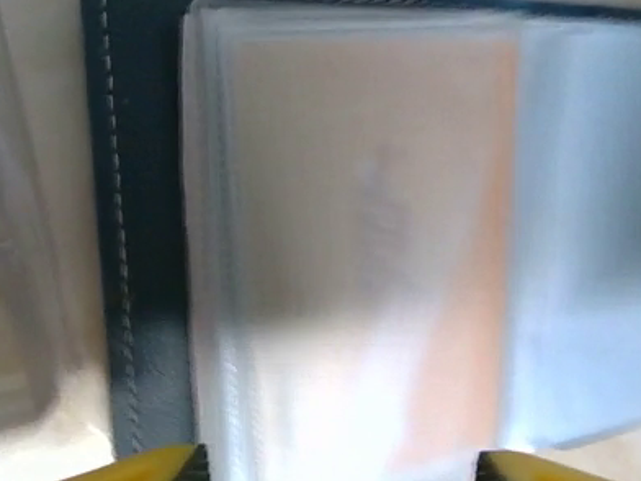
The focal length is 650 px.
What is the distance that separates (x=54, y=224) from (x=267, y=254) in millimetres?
34

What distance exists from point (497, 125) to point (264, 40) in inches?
1.92

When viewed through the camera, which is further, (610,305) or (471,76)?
(610,305)

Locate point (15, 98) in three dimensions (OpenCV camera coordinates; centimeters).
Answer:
(-4.6, -2.1, 9.8)

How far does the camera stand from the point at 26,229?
10.2 cm

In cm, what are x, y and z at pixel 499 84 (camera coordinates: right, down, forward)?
(3.5, -3.0, 12.3)

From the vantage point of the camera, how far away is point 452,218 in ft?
0.405

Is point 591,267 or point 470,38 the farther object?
point 591,267

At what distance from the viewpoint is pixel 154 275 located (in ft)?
0.351

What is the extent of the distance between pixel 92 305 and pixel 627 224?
0.377 feet

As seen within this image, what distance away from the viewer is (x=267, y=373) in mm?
116

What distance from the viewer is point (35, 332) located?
0.106m

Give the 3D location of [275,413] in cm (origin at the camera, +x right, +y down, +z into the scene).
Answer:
(-0.8, 3.2, 11.8)

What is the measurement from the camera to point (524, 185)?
129 millimetres

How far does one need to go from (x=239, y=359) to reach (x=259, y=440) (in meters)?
0.017

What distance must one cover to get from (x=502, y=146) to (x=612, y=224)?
0.038 m

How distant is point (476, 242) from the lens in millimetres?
127

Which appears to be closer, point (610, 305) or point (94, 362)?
point (94, 362)

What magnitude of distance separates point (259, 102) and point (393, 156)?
1.04 inches

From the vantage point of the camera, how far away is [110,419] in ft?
0.378

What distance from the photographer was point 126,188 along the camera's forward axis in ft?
0.335
